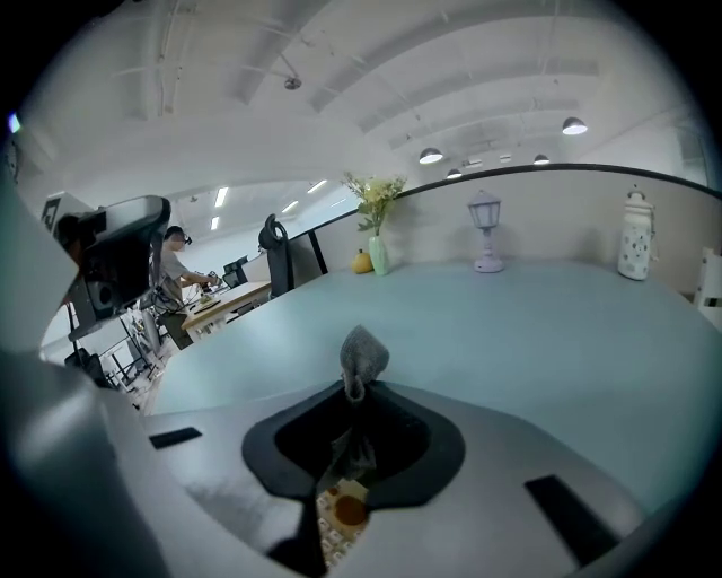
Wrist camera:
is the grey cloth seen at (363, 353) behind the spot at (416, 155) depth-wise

No

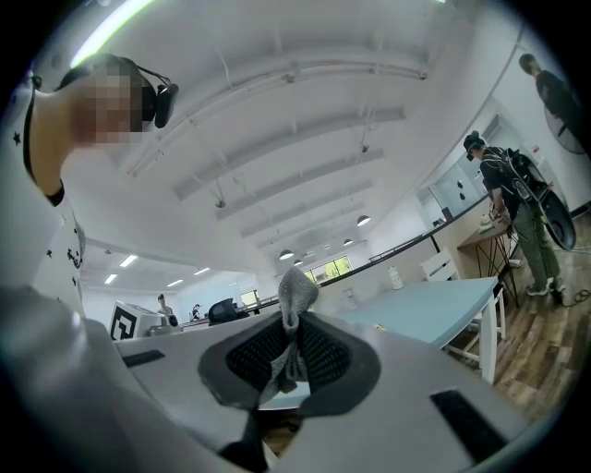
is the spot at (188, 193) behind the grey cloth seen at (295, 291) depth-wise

Yes

